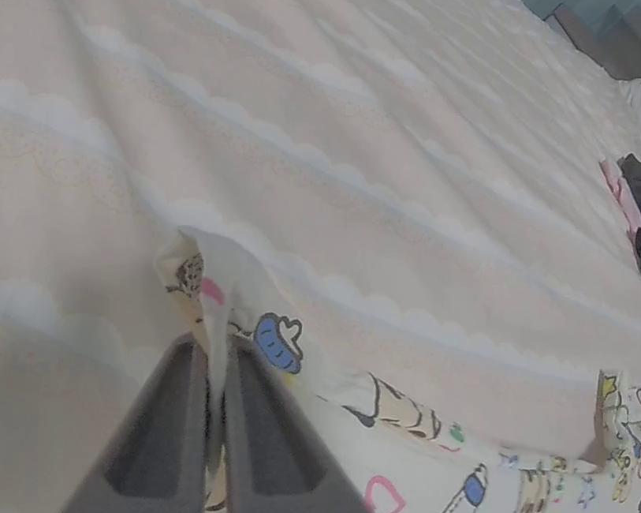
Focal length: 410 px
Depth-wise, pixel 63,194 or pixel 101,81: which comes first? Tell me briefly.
Pixel 63,194, it seems.
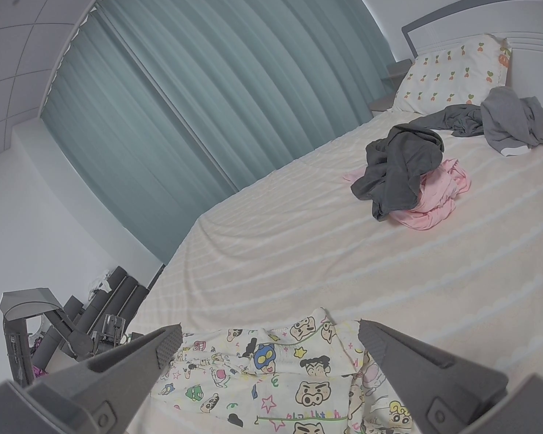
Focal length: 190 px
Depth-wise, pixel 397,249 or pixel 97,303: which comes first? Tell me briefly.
Pixel 397,249, it seems.
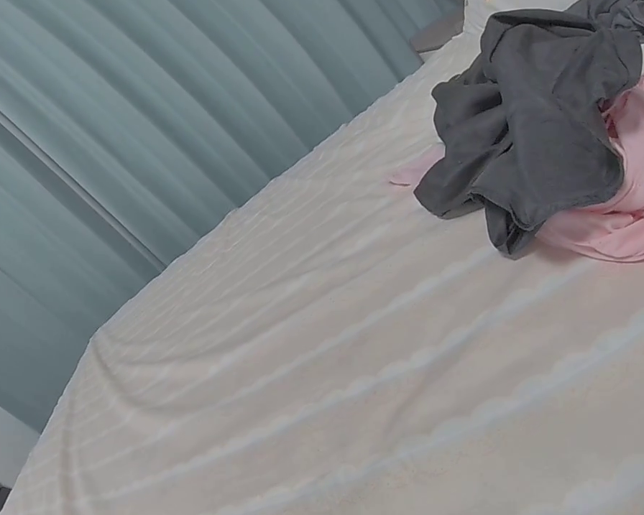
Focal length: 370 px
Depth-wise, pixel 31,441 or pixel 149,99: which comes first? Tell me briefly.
Pixel 149,99, it seems.
